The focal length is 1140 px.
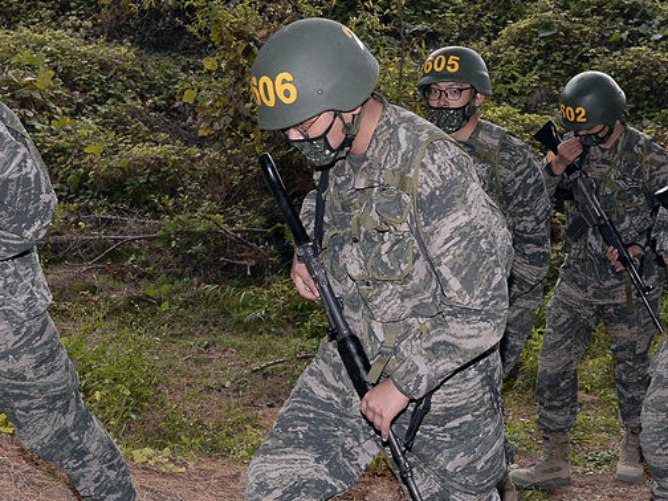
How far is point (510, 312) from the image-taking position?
609 centimetres

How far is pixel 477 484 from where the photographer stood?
146 inches

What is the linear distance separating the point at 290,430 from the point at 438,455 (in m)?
0.49

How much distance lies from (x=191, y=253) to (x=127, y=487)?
489cm

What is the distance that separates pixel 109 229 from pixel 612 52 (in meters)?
6.31

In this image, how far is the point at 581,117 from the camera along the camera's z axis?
6.18 metres

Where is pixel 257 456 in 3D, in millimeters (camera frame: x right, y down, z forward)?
(-250, 677, 3709)

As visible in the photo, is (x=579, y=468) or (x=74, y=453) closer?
(x=74, y=453)

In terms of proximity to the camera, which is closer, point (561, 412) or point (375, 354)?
point (375, 354)

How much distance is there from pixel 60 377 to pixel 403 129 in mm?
1608

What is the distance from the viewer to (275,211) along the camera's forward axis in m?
9.82

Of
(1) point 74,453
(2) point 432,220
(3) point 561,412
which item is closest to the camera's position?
(2) point 432,220

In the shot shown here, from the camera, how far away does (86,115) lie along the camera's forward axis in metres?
11.1

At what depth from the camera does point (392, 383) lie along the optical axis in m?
3.40

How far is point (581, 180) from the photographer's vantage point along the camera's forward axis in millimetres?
6237

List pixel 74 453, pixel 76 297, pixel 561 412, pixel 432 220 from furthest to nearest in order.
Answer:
1. pixel 76 297
2. pixel 561 412
3. pixel 74 453
4. pixel 432 220

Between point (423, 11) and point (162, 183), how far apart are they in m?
5.16

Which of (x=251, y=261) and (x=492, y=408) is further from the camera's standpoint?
(x=251, y=261)

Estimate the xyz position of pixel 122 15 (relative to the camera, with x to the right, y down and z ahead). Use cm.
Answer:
(-239, -265, 1293)

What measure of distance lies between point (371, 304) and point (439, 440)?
50cm

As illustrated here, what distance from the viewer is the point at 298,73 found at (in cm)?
341

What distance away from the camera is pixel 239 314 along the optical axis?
8525 mm

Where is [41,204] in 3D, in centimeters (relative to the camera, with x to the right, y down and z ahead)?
(-102, -16, 398)
